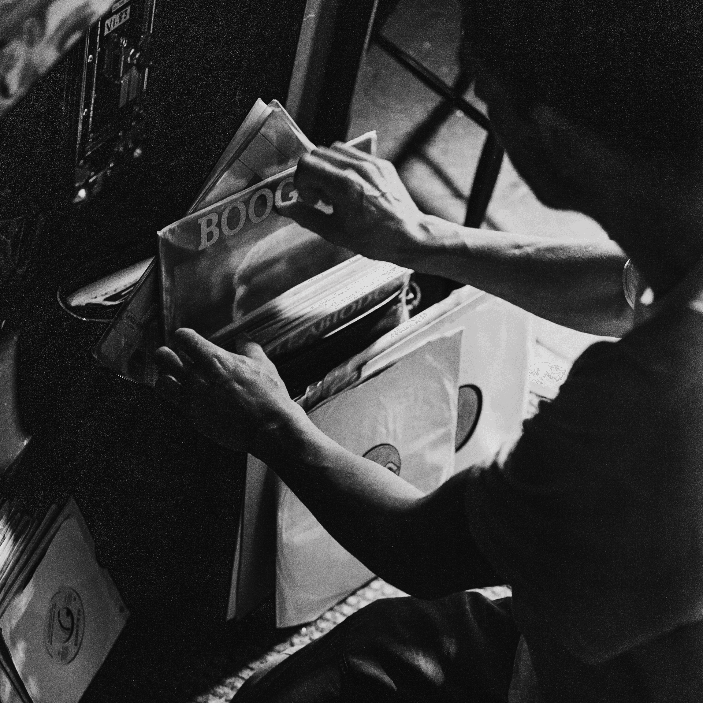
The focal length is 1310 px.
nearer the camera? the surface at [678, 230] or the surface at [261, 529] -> Closer: the surface at [678, 230]
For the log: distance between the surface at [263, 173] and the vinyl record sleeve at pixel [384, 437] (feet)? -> About 1.2 ft apart.
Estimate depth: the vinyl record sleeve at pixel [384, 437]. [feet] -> The depth is 4.6 ft.
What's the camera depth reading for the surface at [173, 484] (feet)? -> It's 4.3 ft away.
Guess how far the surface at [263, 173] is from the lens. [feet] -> It's 3.8 ft away.
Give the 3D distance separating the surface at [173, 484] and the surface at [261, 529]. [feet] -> About 0.4 ft apart.
